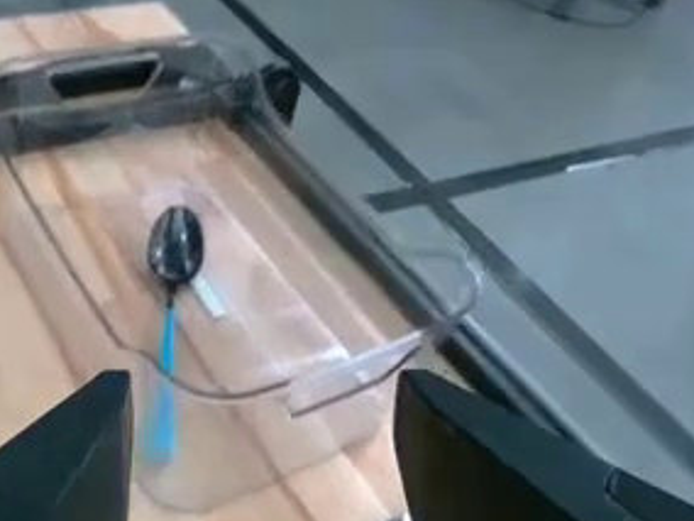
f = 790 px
**Question:** Depth to pixel (551, 231), please. Use a full sentence.
**Answer:** The photo places pixel (551, 231) at a depth of 2.16 m.

**Question:** From where the camera sits, does pixel (511, 216) lie nearer than pixel (585, 64)?
**Answer:** yes

**Question:** If you measured straight from pixel (94, 487) to pixel (367, 42) with a ruler, what would you get? Use a full sentence.
**Answer:** The real-world distance between pixel (94, 487) and pixel (367, 42) is approximately 2.73 m.

**Question:** Can you see whether pixel (94, 487) or pixel (367, 42) is farther from the camera? Use a full sentence.
**Answer:** Of the pair pixel (94, 487) and pixel (367, 42), the one farther out is pixel (367, 42).

**Question:** How much extra depth does pixel (538, 42) have over pixel (629, 355)? Use a full sentence.
**Answer:** Relative to pixel (629, 355), pixel (538, 42) is further back by 1.13 m.

